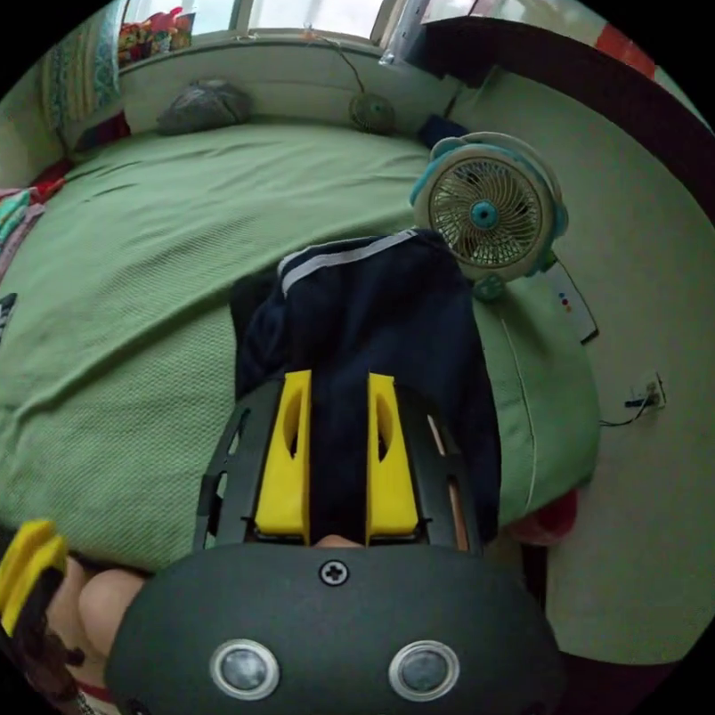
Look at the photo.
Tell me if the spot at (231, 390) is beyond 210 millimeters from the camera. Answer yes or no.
yes
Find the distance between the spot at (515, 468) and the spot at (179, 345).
552 millimeters
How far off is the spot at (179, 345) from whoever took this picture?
290 millimeters
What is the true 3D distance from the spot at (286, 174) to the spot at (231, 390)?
596 millimeters
